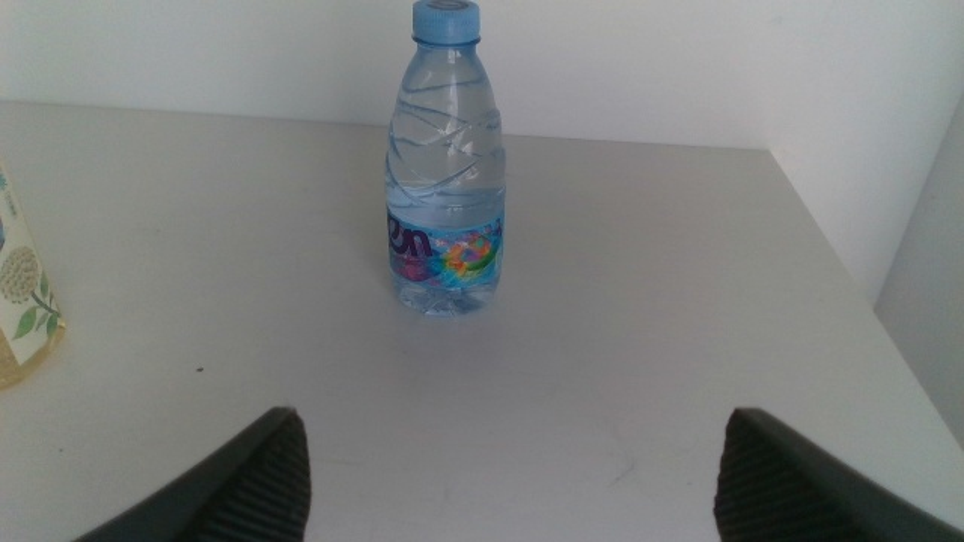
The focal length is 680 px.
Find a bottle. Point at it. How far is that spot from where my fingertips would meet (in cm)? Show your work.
Where the fingertips would meet: at (514, 458), depth ≈ 11.9 cm
Bottle: at (446, 155), depth ≈ 33.7 cm
Ahead = object depth − fingertip depth = 33.7 − 11.9 = 21.8 cm
Right of the fingertips ≈ -2.0 cm
Down from the fingertips ≈ -9.1 cm
Straight-line distance = √(ahead² + right² + down²) = √(21.8² + (-2.0)² + (-9.1)²) = 23.7 cm
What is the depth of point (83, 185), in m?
0.519
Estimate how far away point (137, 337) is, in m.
0.364
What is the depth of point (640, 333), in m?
0.386
